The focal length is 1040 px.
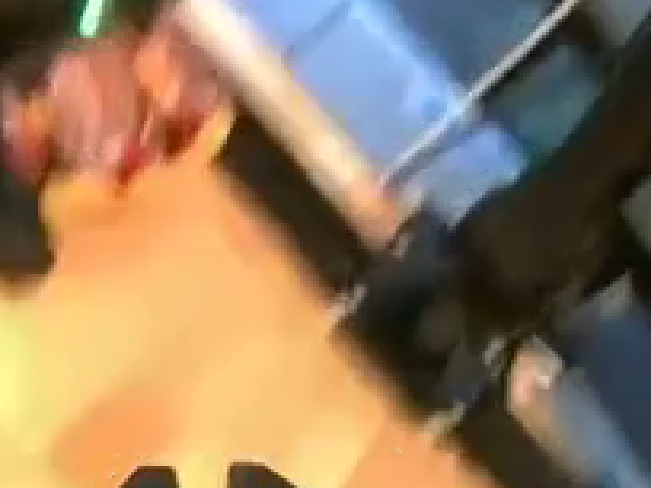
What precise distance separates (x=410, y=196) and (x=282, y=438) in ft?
1.139

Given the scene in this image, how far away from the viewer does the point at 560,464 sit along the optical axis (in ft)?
2.618

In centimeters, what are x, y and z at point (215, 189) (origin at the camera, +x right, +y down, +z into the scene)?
(-8.2, -3.9, 74.9)

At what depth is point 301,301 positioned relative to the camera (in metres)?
0.747

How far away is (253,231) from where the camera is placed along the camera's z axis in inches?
29.67

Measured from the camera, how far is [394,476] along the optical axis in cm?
70.9

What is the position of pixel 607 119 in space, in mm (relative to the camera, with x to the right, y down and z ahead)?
(147, -66, 612)

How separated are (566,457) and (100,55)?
1.595 ft

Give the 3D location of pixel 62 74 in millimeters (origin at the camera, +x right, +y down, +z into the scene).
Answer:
(-138, -89, 530)

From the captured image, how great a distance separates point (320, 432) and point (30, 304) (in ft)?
0.719

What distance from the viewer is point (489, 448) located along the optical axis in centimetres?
78.1

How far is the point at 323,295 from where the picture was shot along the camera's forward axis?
2.535 feet

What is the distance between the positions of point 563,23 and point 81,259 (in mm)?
771

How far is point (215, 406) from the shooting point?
0.618m

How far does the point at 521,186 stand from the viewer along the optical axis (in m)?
0.688

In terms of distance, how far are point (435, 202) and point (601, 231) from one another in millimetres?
246

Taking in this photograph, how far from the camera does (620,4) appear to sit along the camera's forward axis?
122.3cm
